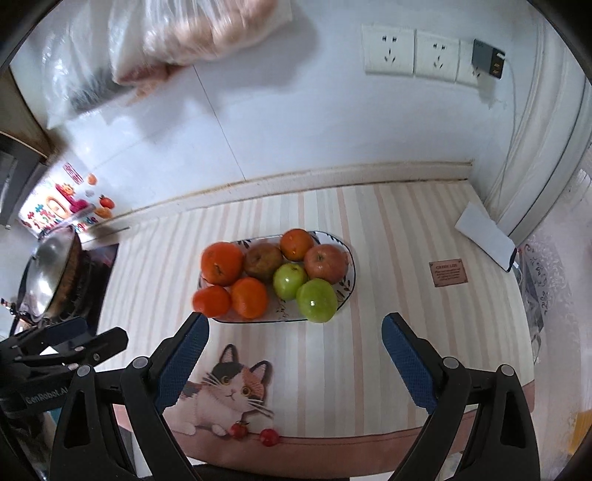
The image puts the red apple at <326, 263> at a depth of 12.6 inches.
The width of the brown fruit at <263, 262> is 2.3 inches.
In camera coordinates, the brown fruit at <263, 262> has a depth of 13.7 inches.
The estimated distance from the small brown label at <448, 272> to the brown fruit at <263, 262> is 12.7 inches.
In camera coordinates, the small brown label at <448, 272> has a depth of 13.3 inches.
